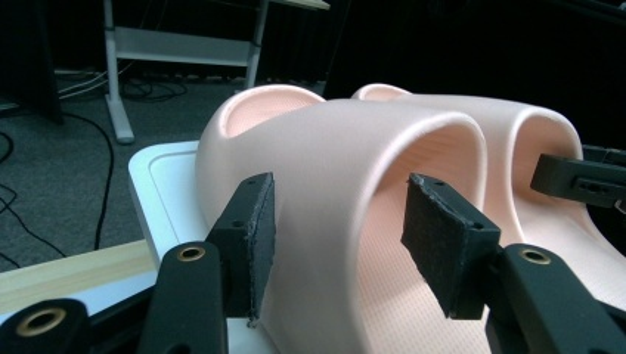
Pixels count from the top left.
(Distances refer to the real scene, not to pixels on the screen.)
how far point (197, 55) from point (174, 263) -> 191.4 cm
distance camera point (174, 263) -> 6.3 cm
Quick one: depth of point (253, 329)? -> 11.2 cm
